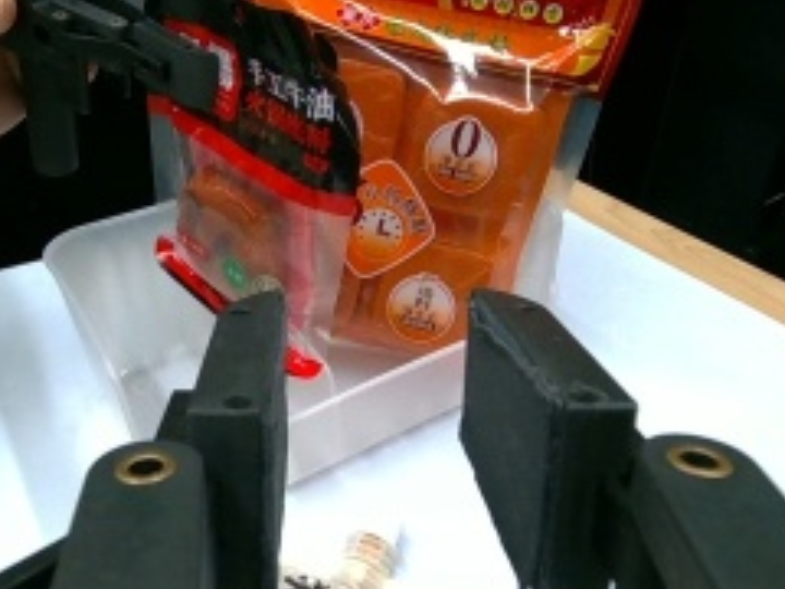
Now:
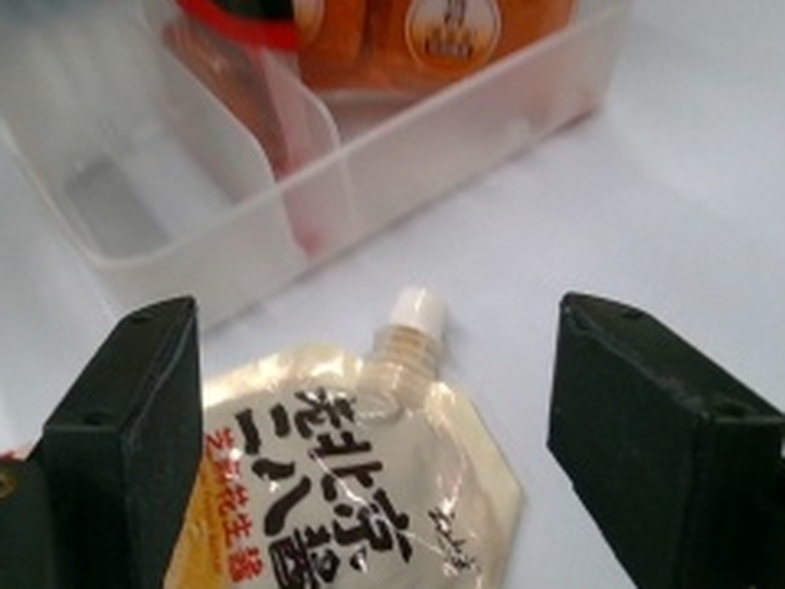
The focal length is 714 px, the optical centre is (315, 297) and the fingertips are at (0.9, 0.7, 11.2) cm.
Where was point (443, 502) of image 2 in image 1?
out of view
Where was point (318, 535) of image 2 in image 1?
out of view
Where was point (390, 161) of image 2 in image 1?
[369, 406]
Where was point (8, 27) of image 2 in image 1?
[94, 268]
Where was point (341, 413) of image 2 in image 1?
out of view
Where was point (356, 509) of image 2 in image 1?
out of view
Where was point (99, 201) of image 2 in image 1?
[137, 399]
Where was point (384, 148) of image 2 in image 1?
[366, 397]
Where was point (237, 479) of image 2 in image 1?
out of view
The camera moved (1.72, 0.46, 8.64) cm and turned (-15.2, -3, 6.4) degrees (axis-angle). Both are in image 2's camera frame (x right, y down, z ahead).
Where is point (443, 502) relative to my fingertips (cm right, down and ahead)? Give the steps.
Same point in image 1: out of view, so can't triangulate
Estimated depth ≈ 18.6 cm
Right of the camera = (x − centre x) × depth ÷ focal length = (443 − 315) × 18.6 ÷ 714 = 3.3 cm
Down from the camera = (y − centre y) × depth ÷ focal length = (502 − 297) × 18.6 ÷ 714 = 5.3 cm
Offset = (right, down, depth) − fingertips = (3.3, 5.3, 18.6) − (0.9, 0.7, 11.2) = (2.4, 4.6, 7.4) cm
Between the fingers? no
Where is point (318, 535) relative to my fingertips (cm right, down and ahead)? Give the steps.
Same point in image 1: out of view, so can't triangulate
Estimated depth ≈ 18.0 cm
Right of the camera = (x − centre x) × depth ÷ focal length = (318 − 315) × 18.0 ÷ 714 = 0.1 cm
Down from the camera = (y − centre y) × depth ÷ focal length = (535 − 297) × 18.0 ÷ 714 = 6.0 cm
Offset = (right, down, depth) − fingertips = (0.1, 6.0, 18.0) − (0.9, 0.7, 11.2) = (-0.8, 5.3, 6.8) cm
Between the fingers? no
